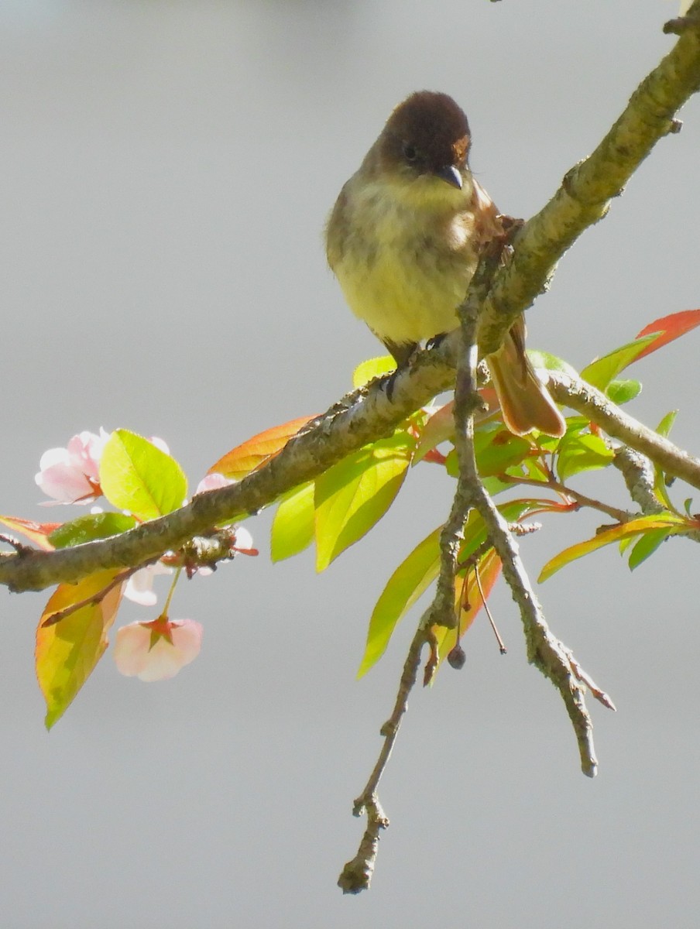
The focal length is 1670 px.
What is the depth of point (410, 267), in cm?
70.6
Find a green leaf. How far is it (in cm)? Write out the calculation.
Position in the image: (423, 577)
Endpoints: (358, 672), (529, 498)
Apparent size = √((529 − 358)² + (672 − 498)²) = 244 px
Actual size ≈ 7.8 cm
Depth = focal length × actual size / apparent size = 1670 × 7.8 / 244 = 53.4 cm
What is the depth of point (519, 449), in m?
0.542
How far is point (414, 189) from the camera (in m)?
0.730
